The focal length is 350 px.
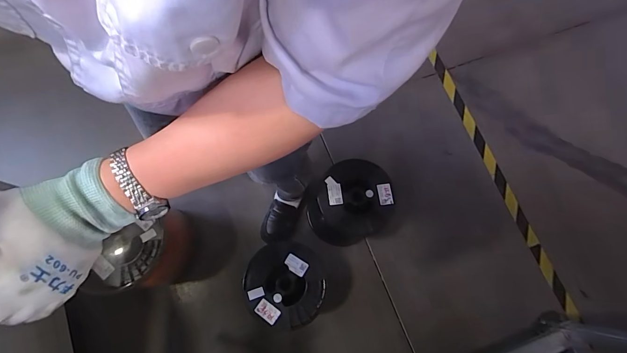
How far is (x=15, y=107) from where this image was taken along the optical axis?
4.074 feet

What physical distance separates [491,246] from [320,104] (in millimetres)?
1212

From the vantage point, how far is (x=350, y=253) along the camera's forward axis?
1.213 metres

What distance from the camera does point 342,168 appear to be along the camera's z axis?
972mm

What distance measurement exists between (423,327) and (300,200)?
0.576 metres

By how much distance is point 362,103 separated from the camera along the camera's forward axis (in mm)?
228

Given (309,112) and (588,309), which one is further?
(588,309)

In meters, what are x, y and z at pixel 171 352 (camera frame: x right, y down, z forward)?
(-0.447, 0.553, 1.081)

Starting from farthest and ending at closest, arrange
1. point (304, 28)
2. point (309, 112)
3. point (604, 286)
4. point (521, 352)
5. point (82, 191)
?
point (604, 286)
point (521, 352)
point (82, 191)
point (309, 112)
point (304, 28)

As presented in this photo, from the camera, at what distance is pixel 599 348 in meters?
1.029

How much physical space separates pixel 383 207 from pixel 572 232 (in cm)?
77.7

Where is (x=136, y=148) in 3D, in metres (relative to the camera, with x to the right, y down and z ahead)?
(-0.142, -0.023, 0.271)

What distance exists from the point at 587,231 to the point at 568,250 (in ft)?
0.293

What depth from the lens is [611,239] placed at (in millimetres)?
1181

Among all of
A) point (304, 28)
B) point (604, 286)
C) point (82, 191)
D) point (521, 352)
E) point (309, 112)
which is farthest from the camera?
point (604, 286)

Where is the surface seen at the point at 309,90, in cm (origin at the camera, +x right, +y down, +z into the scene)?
(-0.3, -5.5, 22.5)

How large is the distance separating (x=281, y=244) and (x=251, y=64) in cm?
69.3

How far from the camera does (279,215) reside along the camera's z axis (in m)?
1.160

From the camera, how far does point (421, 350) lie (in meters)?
1.149

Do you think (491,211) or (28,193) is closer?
(28,193)

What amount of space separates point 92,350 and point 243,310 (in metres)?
0.445

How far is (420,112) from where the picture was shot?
139.1 centimetres

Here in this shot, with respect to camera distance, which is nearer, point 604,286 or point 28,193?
point 28,193
